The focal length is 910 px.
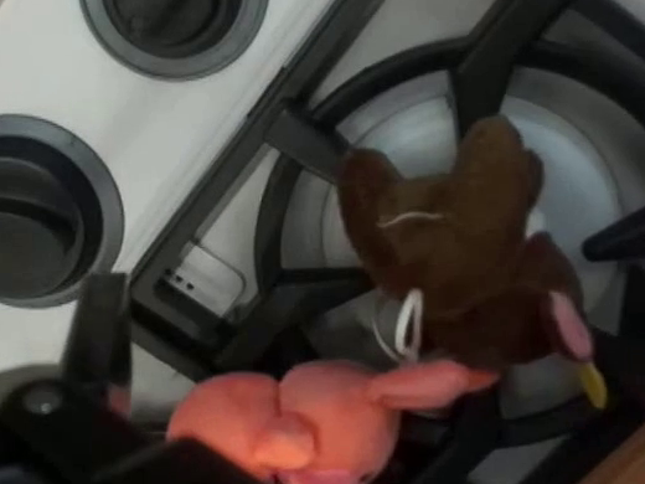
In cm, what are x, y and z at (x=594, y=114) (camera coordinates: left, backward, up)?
(-6.6, -22.8, 3.1)

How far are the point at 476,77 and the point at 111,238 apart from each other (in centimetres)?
10.9

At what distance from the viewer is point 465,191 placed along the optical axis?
0.666 ft

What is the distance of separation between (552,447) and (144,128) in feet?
0.47

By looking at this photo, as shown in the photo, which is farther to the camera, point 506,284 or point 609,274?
point 609,274

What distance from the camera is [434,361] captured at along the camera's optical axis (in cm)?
21.5

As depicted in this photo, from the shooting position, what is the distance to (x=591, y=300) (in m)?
0.24

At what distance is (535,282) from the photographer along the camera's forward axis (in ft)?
0.69

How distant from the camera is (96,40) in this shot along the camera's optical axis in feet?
0.77

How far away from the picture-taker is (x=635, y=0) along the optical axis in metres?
0.23

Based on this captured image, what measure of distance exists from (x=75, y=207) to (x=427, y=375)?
10.4 cm

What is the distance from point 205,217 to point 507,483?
115mm

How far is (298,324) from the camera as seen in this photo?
24.7cm

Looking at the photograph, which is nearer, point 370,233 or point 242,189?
point 370,233

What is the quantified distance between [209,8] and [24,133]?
6.3 centimetres

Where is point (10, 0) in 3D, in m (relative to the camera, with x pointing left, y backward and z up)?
(0.083, -0.234, 0.065)

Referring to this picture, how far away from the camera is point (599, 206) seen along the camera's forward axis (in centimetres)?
23.7

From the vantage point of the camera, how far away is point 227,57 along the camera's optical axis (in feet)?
0.77

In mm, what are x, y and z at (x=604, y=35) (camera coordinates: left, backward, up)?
(-66, -222, 49)

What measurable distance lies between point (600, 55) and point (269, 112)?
0.264 feet
